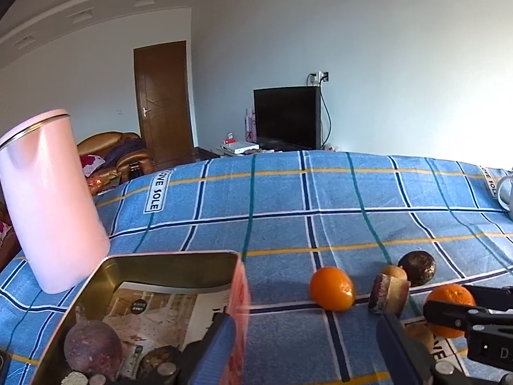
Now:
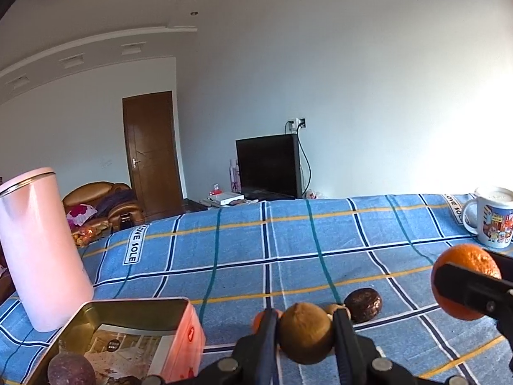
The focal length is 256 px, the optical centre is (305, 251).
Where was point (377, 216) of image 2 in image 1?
[418, 177]
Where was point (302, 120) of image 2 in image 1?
[325, 74]
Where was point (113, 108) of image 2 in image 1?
[124, 59]
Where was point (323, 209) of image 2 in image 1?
[365, 164]
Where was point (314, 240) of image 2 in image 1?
[356, 195]
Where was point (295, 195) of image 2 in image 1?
[314, 147]
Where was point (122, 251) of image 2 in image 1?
[142, 199]
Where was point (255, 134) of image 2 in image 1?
[274, 85]
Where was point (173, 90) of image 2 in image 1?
[187, 40]
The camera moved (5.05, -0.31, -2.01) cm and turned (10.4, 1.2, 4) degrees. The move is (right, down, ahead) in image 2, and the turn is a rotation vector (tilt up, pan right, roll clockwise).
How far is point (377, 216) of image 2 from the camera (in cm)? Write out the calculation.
In image 1: (418, 177)
Lens distortion: too large to triangulate
Depth ≈ 43.4 cm
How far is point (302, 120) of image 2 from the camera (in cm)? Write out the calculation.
In image 1: (325, 74)
Lens distortion: too large to triangulate
Depth ≈ 162.7 cm
